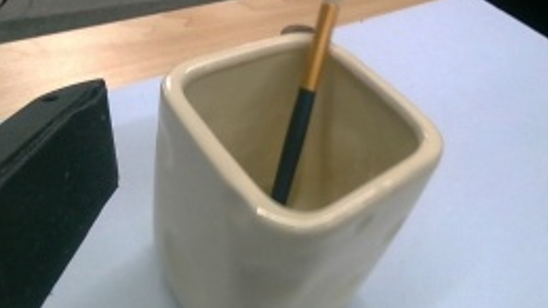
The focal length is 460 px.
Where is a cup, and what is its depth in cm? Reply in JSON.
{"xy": [266, 262], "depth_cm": 13.4}
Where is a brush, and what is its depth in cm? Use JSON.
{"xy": [306, 102], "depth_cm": 18.4}
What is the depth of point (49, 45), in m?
0.35
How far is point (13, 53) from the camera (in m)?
0.34
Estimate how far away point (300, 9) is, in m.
0.47
